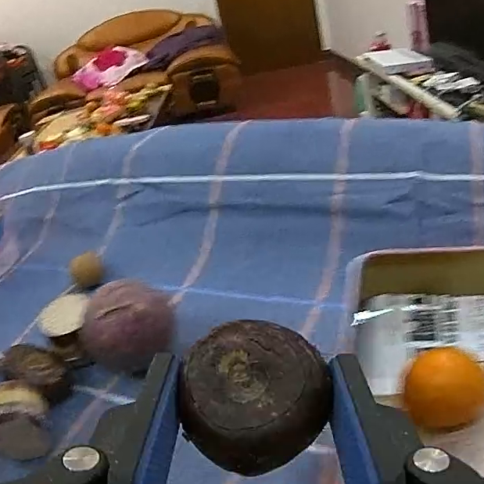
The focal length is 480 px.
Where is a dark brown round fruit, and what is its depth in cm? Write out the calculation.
Position in the image: (256, 398)
Edge pixels: (197, 449), (306, 340)
Size in the image = √((306 - 197)² + (449 - 340)²) = 154 px
Real size ≈ 3.7 cm
Depth = focal length × real size / size in the image = 480 × 3.7 / 154 = 11.5 cm
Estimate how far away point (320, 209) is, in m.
0.30
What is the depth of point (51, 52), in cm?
382.9
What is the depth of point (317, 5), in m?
3.98
